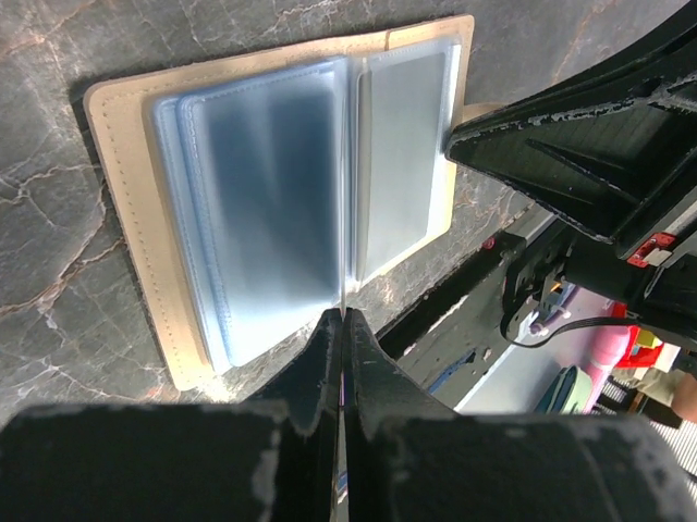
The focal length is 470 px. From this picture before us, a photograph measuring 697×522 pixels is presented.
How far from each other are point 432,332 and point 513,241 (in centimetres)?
10.0

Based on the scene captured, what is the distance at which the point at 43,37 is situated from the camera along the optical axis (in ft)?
0.33

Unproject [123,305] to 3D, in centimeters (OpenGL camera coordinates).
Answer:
(-6.6, -1.3, -13.9)

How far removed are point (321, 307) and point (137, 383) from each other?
0.07 meters

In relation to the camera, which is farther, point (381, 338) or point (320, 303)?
point (381, 338)

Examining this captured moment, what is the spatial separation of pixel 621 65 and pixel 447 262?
135 millimetres

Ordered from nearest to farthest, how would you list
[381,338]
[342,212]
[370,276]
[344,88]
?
[344,88] → [342,212] → [370,276] → [381,338]

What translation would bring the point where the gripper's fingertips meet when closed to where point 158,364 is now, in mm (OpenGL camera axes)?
(-62, -16, -7)

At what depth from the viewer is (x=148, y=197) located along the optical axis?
0.418 feet

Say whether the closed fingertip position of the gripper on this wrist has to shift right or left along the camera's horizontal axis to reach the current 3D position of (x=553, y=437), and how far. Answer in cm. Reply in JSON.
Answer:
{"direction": "right", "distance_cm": 1.6}

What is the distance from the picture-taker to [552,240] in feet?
1.23

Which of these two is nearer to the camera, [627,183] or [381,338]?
[627,183]

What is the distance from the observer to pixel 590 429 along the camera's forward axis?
1.29 inches

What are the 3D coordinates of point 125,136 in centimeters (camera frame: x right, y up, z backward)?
(-5.5, 3.1, -11.7)

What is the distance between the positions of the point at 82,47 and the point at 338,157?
85 mm

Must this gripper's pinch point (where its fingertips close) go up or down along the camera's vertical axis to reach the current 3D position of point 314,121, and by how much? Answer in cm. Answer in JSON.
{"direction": "up", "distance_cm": 6.5}

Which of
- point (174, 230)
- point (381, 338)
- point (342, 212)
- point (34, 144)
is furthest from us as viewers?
point (381, 338)

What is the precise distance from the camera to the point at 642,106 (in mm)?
158

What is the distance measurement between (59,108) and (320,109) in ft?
0.25

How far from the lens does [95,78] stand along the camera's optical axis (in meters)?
0.11

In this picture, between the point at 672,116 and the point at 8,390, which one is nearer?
the point at 8,390

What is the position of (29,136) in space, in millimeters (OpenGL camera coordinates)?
(-72, 28, -106)

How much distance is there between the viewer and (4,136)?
0.10 m

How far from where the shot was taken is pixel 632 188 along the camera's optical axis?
0.18 metres

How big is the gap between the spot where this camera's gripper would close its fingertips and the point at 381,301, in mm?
94

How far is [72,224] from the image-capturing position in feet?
0.39

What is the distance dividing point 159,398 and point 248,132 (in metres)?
0.10
